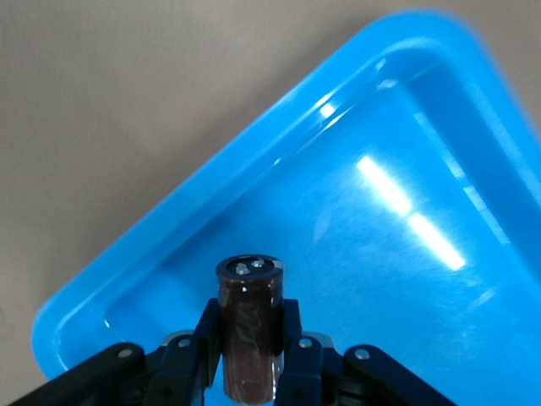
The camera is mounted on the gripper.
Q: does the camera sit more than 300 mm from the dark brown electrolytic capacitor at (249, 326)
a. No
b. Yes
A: a.
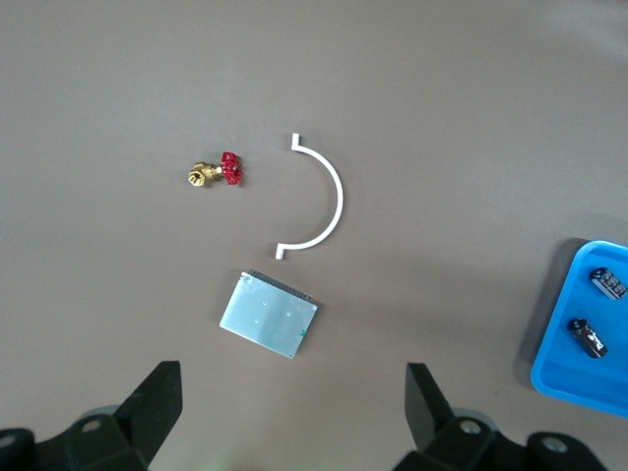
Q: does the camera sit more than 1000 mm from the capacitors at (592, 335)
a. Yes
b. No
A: b.
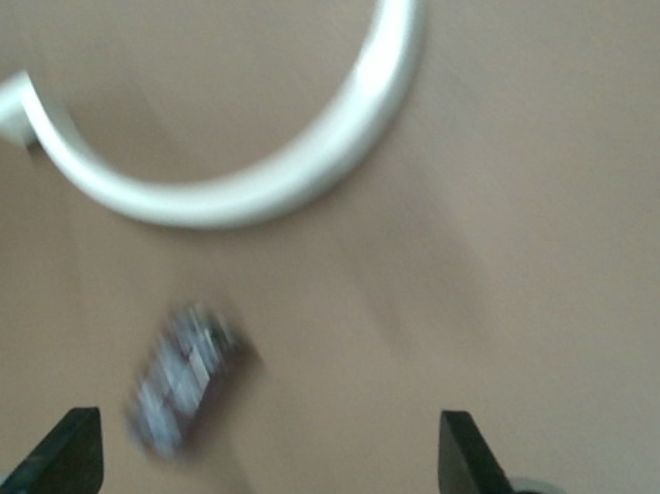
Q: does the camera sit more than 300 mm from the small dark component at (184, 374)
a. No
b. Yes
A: a.
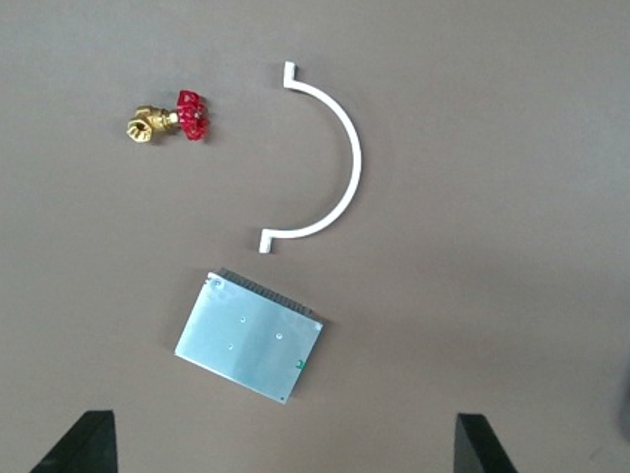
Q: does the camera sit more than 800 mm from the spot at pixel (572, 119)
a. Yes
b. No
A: b.
